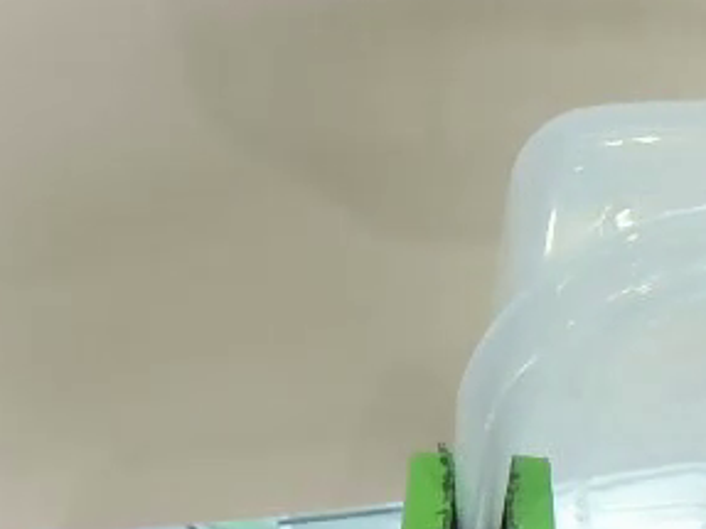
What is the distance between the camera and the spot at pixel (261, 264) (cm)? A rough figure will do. Approx. 35 centimetres.
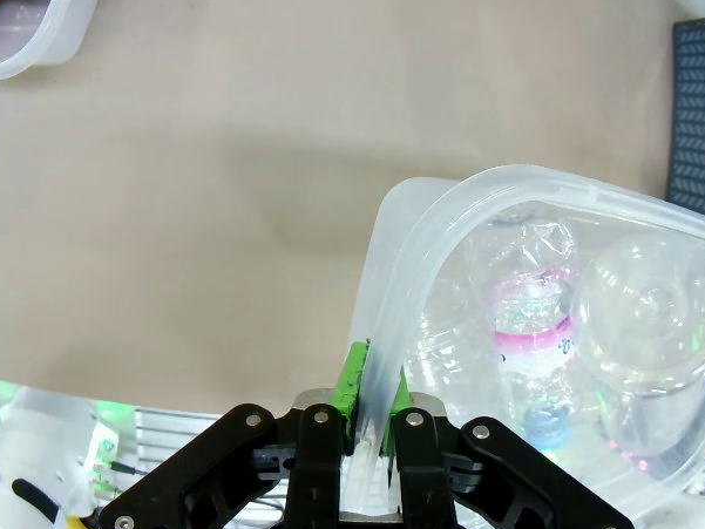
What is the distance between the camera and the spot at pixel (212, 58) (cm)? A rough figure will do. Approx. 28 centimetres.
